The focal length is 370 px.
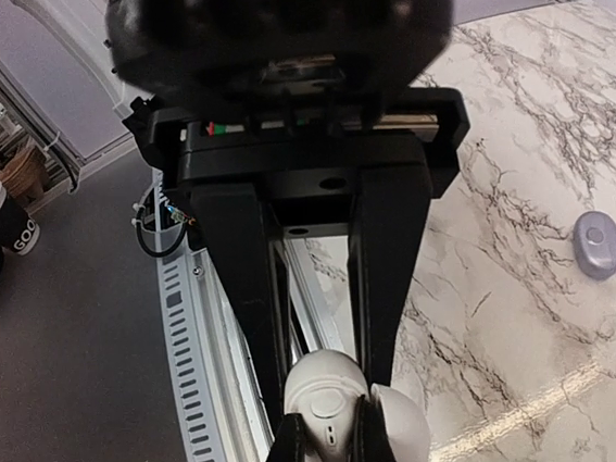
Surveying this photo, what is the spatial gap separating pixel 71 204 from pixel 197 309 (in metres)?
0.346

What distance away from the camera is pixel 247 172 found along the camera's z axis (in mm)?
99

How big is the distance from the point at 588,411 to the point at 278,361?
0.893 ft

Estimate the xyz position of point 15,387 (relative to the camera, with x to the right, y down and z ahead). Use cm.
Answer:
(-39.5, 20.7, 36.7)

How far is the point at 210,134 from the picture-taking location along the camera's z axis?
10.4 centimetres

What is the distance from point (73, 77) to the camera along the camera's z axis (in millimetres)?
478

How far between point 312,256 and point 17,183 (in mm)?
549

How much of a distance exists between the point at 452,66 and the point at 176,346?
1.601 feet

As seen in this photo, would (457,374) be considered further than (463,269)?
No

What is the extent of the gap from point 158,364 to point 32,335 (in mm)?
241

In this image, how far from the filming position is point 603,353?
0.230 meters

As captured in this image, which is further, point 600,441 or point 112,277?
point 112,277

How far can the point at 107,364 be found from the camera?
352mm

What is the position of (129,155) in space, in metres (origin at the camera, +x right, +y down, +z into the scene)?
(-0.284, -0.120, 0.545)

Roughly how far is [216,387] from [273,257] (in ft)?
0.829

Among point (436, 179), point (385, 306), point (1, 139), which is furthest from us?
point (1, 139)

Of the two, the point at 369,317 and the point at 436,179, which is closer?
the point at 369,317

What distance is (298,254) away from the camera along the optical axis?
361 mm

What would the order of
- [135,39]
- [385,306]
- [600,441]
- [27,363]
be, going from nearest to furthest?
[135,39]
[385,306]
[600,441]
[27,363]

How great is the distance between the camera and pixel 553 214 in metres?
0.309

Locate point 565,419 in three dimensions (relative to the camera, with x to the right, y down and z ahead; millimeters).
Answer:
(198, 144, 216)

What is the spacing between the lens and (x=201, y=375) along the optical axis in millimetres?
319

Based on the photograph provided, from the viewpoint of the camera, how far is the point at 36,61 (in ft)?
1.411
